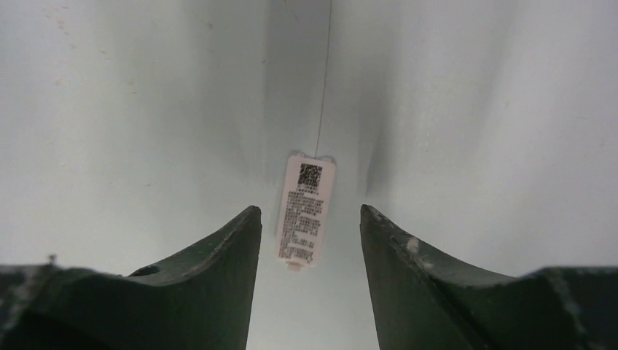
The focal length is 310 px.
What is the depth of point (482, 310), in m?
0.048
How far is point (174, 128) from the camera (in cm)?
15.7
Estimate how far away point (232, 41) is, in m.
0.141
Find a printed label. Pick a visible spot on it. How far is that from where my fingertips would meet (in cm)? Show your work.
Where the fingertips would meet: pixel (310, 212), depth ≈ 14.9 cm
Printed label: pixel (307, 208), depth ≈ 16.2 cm
Ahead = object depth - fingertip depth = 16.2 - 14.9 = 1.3 cm
Right of the fingertips ≈ -0.2 cm
Down from the fingertips ≈ -0.1 cm
Distance = √(ahead² + right² + down²) = √(1.3² + (-0.2)² + (-0.1)²) = 1.3 cm
